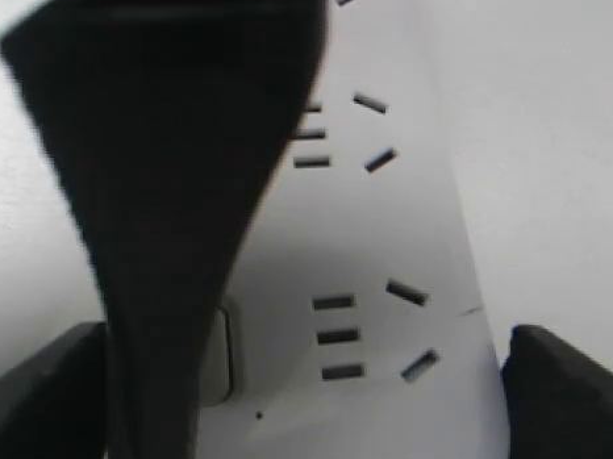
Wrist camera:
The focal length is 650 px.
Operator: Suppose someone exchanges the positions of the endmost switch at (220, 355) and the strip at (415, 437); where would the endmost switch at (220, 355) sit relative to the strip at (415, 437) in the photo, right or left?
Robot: Right.
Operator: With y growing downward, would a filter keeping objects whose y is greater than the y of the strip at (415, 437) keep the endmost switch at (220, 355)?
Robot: No.
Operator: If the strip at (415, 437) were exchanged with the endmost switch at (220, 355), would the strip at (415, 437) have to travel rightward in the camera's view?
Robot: No.
